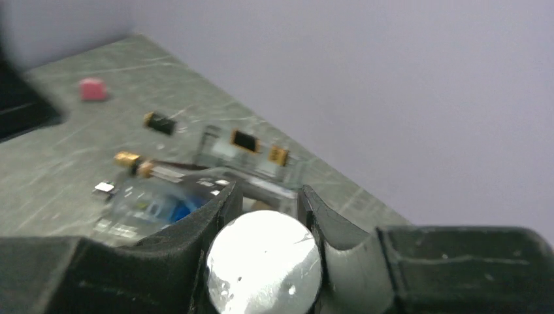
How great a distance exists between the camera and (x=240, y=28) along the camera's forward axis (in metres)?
0.692

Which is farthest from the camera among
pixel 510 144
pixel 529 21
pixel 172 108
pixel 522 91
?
pixel 172 108

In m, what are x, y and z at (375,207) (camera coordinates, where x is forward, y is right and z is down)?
(0.759, 0.250, 0.139)

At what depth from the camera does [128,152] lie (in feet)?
1.895

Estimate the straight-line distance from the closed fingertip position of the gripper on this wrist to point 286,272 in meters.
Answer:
0.069

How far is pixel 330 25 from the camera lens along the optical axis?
0.599m

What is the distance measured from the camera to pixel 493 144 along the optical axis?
0.582m

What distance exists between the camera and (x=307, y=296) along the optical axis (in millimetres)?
85

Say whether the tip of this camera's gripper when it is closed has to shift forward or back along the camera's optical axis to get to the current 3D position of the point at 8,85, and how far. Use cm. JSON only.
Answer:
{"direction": "forward", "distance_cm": 4.9}

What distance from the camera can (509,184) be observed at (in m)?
0.612

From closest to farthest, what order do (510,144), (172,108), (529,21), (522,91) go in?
(529,21) → (522,91) → (510,144) → (172,108)

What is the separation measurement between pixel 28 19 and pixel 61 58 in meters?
0.116

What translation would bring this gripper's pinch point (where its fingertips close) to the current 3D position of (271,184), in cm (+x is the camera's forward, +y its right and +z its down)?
(28.6, -1.1, 2.5)

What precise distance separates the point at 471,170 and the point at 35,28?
3.260ft

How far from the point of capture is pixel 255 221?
9.6 centimetres

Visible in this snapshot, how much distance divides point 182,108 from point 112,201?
0.289 m

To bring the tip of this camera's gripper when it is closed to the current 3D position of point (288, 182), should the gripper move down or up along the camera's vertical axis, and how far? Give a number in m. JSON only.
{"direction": "down", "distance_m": 0.027}

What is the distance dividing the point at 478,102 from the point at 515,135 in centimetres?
10.0

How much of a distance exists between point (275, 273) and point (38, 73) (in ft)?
2.536

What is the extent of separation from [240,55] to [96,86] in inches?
13.21

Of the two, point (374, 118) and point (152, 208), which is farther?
point (374, 118)

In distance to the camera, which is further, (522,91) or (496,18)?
(522,91)

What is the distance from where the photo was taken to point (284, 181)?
479 mm

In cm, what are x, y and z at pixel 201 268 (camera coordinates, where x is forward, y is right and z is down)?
(7.9, -2.3, 3.2)

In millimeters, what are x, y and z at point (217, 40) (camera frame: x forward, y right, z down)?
(738, -170, -299)

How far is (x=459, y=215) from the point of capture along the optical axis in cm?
70.7

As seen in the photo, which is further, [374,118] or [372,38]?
[374,118]
